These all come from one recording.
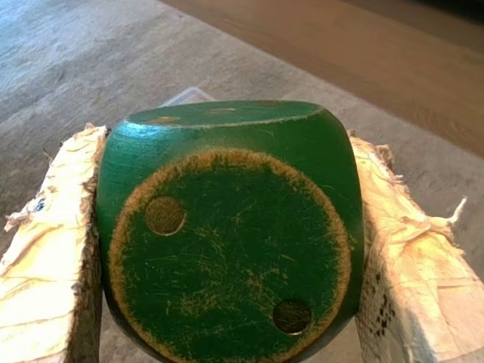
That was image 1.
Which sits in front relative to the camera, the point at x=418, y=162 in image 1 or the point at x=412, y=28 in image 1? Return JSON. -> {"value": "point at x=418, y=162 in image 1"}
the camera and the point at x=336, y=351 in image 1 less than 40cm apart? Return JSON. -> {"value": false}
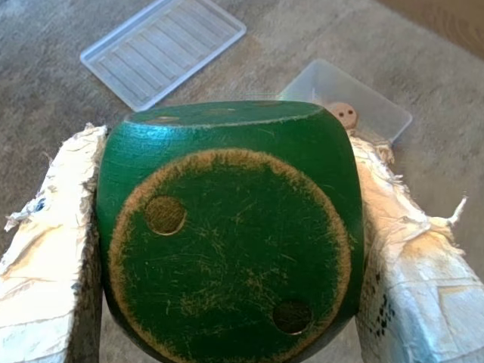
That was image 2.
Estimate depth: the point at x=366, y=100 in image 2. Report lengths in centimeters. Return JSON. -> {"value_cm": 81.4}
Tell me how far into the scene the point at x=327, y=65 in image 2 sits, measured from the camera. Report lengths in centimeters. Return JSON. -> {"value_cm": 80.1}
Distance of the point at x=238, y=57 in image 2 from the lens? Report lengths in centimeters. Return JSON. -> {"value_cm": 89.6}
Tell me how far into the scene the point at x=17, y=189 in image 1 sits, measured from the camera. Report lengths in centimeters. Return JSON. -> {"value_cm": 92.4}
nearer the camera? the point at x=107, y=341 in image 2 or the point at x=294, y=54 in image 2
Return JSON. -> {"value": "point at x=107, y=341 in image 2"}
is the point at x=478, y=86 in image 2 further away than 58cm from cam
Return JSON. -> {"value": true}
